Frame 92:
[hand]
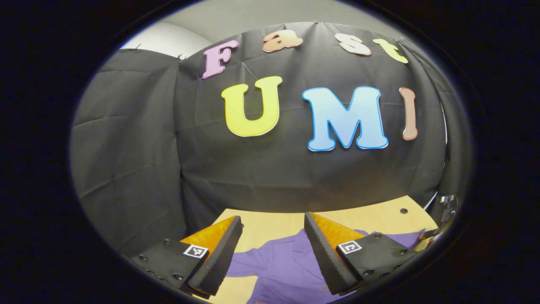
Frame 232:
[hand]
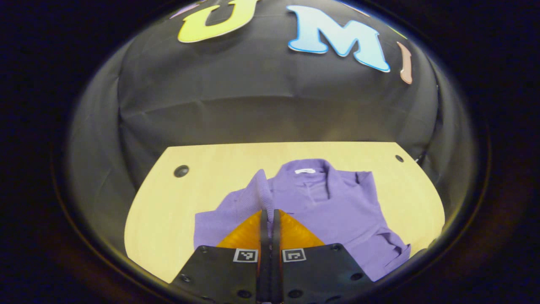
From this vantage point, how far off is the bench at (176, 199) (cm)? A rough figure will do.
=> 27 cm
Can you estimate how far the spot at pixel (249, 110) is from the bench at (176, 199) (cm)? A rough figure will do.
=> 38 cm
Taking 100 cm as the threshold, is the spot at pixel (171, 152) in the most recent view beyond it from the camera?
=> no
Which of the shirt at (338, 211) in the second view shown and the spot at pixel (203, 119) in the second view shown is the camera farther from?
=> the spot at pixel (203, 119) in the second view shown
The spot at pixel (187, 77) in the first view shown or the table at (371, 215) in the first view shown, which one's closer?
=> the table at (371, 215) in the first view shown
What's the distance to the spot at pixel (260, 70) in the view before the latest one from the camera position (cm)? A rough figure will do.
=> 61 cm
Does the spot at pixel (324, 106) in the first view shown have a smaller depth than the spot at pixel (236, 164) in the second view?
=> no
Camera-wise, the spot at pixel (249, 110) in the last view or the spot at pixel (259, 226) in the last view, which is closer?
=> the spot at pixel (259, 226) in the last view
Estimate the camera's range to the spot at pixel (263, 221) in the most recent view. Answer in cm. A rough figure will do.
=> 11 cm
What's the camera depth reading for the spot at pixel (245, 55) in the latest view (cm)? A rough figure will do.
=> 30 cm
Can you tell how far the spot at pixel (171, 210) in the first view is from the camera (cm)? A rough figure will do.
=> 78 cm
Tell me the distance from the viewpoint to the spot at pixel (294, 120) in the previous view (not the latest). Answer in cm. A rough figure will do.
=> 60 cm
